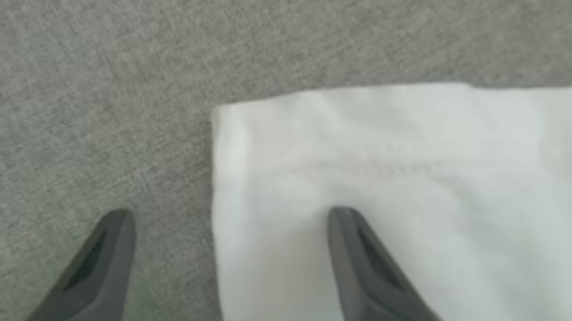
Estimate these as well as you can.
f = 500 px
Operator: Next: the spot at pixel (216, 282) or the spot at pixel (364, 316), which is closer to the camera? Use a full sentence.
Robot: Between the spot at pixel (216, 282) and the spot at pixel (364, 316), the one that comes first in depth is the spot at pixel (364, 316).
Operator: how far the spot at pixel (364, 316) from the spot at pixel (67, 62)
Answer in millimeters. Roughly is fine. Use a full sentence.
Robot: The distance separating the spot at pixel (364, 316) and the spot at pixel (67, 62) is roughly 88 millimeters.
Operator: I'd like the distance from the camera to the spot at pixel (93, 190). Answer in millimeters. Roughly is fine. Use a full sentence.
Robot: Looking through the camera, the spot at pixel (93, 190) is about 108 millimeters away.
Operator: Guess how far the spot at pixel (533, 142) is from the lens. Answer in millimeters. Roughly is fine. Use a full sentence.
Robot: The photo places the spot at pixel (533, 142) at a depth of 113 millimeters.
